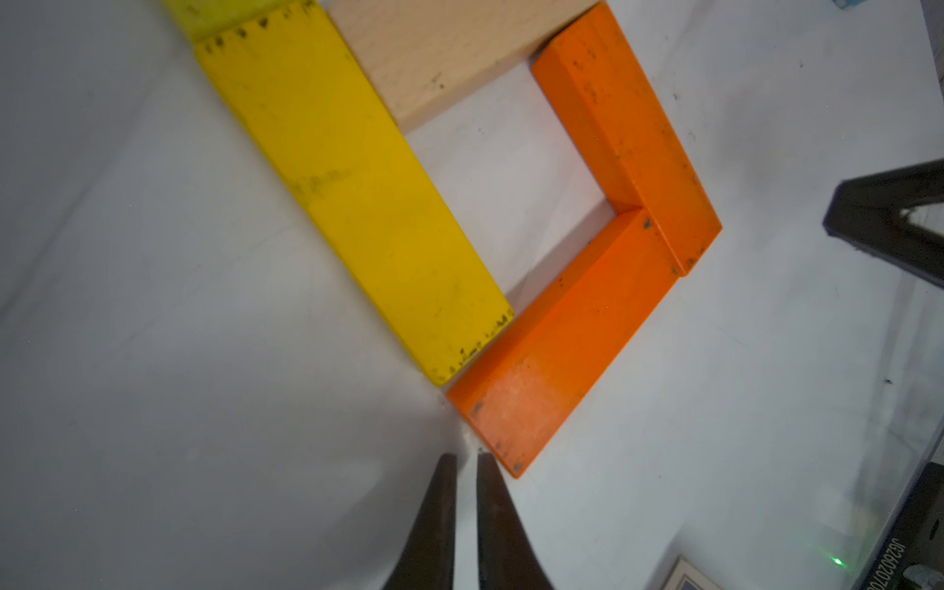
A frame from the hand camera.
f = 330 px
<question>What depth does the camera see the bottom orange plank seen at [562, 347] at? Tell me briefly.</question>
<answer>That's 100 millimetres.</answer>
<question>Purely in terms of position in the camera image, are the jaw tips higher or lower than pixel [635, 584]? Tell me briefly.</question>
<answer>The jaw tips are higher in the camera image.</answer>
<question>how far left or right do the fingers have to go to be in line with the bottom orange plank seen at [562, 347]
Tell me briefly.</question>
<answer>About 28 millimetres to the right, I think.</answer>
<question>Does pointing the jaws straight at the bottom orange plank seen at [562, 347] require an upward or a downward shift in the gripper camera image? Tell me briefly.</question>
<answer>Move the hand up.</answer>
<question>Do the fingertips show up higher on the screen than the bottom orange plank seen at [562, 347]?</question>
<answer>No.</answer>
